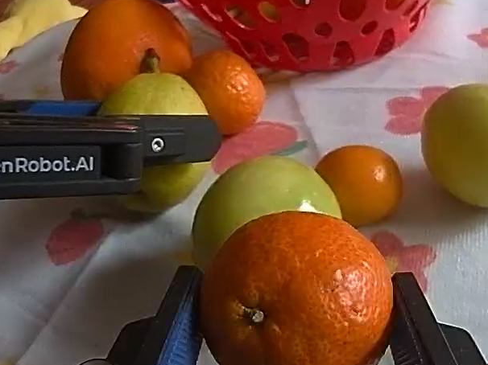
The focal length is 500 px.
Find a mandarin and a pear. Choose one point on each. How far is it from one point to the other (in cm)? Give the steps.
Mandarin: at (296, 305), depth: about 9.4 cm
Pear: at (155, 100), depth: about 20.6 cm
Gap across the image: about 7.9 cm
Depth gap = 20.6 - 9.4 = 11.2 cm
Distance = sqrt(gap across the image^2 + depth gap^2) = sqrt(7.9^2 + 11.2^2) = 13.7 cm
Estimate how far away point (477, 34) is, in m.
0.330
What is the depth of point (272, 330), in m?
0.094
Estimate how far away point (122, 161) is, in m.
0.135
